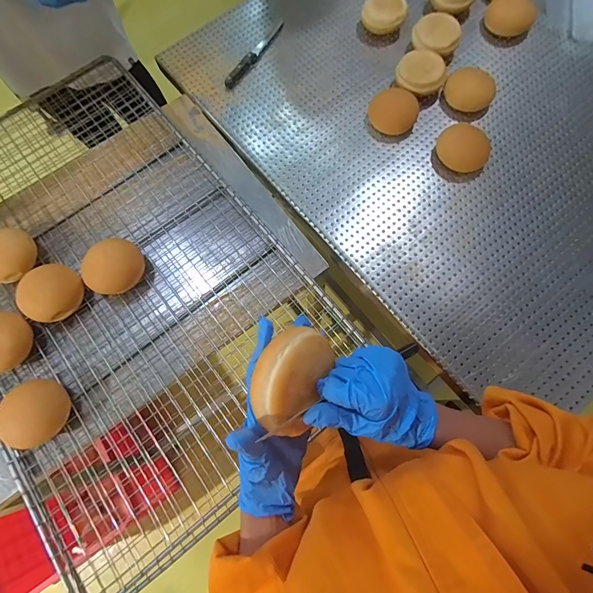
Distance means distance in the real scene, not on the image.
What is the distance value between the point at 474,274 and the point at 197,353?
0.499 metres

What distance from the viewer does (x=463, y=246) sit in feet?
2.081

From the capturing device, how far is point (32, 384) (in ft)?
1.859

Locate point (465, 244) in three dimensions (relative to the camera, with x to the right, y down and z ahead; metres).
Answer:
(0.307, -0.095, 0.635)

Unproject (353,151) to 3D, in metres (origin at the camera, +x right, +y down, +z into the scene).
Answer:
(0.116, -0.294, 0.705)

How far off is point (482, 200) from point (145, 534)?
79.5cm

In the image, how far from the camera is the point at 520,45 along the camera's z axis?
2.552 feet

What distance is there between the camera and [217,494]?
511 mm

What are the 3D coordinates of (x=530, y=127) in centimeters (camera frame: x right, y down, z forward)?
(48.9, -35.3, 72.6)

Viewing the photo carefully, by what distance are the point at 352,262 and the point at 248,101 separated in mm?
428

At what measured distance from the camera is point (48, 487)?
20.89 inches

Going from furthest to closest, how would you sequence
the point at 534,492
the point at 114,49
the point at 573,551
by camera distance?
the point at 114,49
the point at 534,492
the point at 573,551

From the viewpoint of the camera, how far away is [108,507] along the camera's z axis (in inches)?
20.26

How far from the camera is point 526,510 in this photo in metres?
0.252

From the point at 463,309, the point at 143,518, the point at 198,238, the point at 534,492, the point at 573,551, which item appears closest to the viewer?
the point at 573,551

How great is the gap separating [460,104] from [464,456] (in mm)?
719

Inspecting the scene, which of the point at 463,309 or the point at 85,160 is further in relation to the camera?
the point at 85,160

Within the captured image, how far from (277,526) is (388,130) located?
70.3 centimetres

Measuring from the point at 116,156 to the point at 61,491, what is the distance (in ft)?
2.000

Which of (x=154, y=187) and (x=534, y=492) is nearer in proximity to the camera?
(x=534, y=492)

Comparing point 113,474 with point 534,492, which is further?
point 113,474

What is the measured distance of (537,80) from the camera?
756 mm

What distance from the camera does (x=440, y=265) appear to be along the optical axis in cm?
62.6
